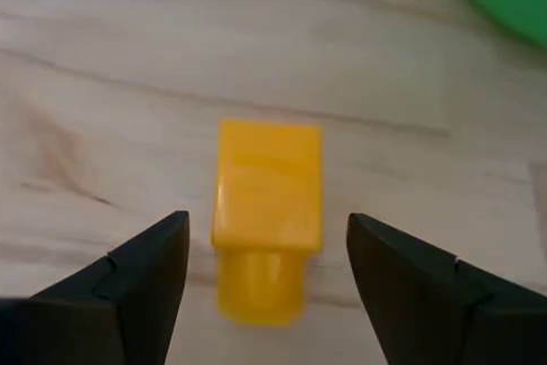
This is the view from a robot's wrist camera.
### Please find the distance between the small yellow brick and the gripper's fingertips. Tell me briefly.
4 mm, roughly.

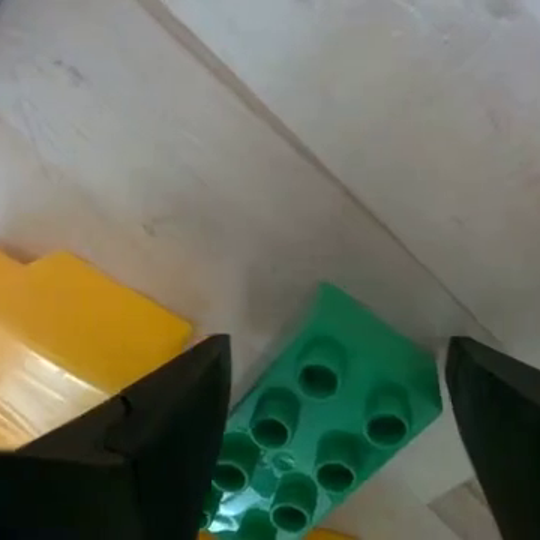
### Please find the distance between the yellow-orange brick at (26,345) and the gripper's fingertips. Tell me briefly.
63 mm, roughly.

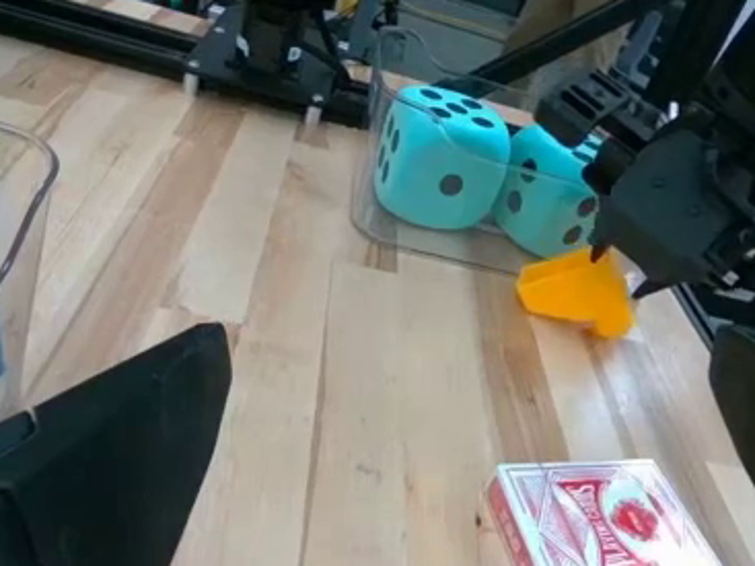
### Please find the distance between the toy and the gripper's fingertips. Tell me briefly.
336 mm, roughly.

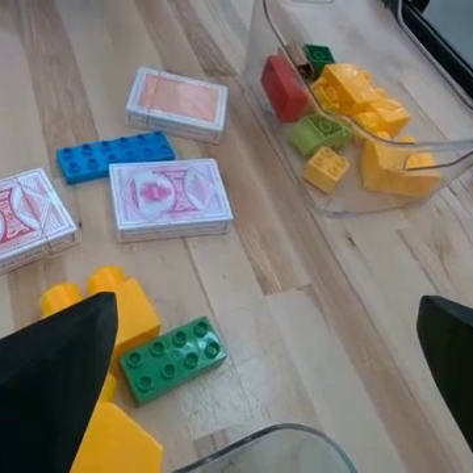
### Please find the distance between the green brick at (175,355) and the gripper's fingertips. Tell me briefly.
184 mm, roughly.

